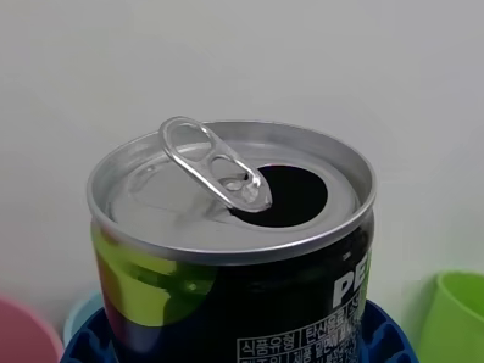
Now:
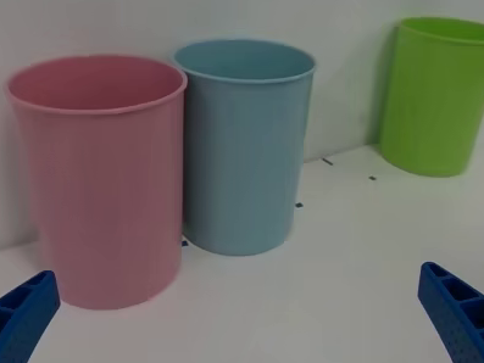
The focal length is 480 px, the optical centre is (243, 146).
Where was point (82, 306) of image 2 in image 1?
out of view
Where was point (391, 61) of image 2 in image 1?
[419, 329]
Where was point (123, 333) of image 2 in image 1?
out of view
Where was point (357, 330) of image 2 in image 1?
out of view
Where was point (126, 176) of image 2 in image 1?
out of view
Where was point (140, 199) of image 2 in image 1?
out of view
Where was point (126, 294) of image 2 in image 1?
out of view
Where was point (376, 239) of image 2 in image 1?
out of view
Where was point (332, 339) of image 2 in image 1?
out of view
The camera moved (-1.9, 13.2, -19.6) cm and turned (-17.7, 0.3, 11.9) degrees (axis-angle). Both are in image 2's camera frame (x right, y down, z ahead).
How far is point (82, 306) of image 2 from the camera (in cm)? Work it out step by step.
Same point in image 1: out of view, so can't triangulate
Depth ≈ 48.9 cm
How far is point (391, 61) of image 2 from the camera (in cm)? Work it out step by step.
Same point in image 1: (419, 329)
Lens distortion: small
Corrected for the turn = (419, 329) rotated by (17.7, -0.3, -11.9) degrees = (424, 137)
Shift in y = 137 - 61 = 76 px
Pixels from centre = 137 - 146 = -9 px
Depth = (focal length · move down - pixels from centre · move ahead) / shift = (480 · 13.2 - (-9) · (-19.6)) / 76 = (6336 - 176.4) / 76 = 6159.6 / 76 = 81.0 cm
